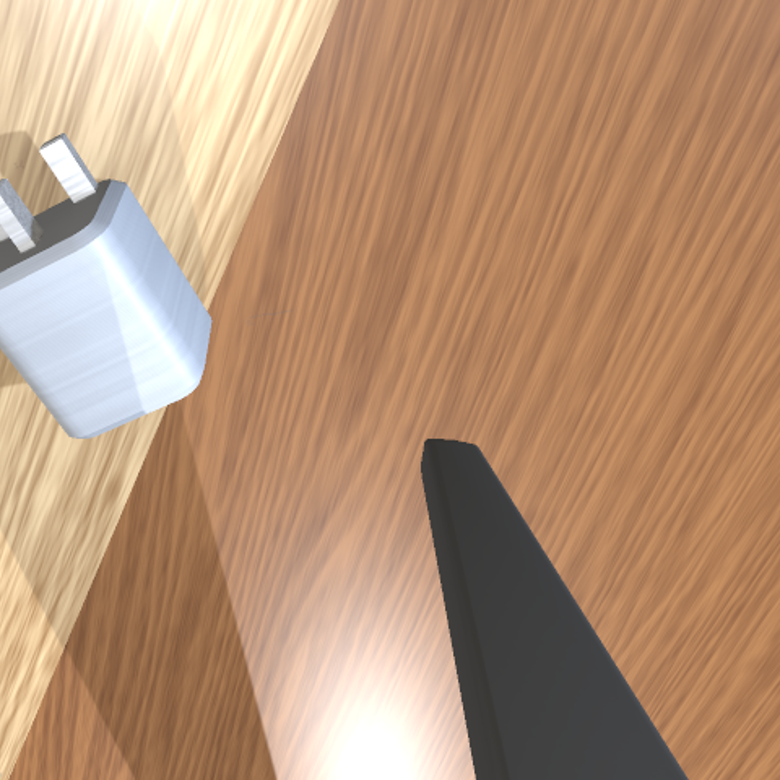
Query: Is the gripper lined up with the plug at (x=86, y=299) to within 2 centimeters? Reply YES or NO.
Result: NO.
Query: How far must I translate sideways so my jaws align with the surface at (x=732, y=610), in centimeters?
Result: right 16.3
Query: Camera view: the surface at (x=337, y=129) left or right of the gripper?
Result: right
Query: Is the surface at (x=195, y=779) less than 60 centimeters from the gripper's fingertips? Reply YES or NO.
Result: YES.
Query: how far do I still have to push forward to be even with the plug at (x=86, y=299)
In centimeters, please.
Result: 8.1
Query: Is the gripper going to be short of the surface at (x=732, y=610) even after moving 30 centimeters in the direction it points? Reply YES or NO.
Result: NO.
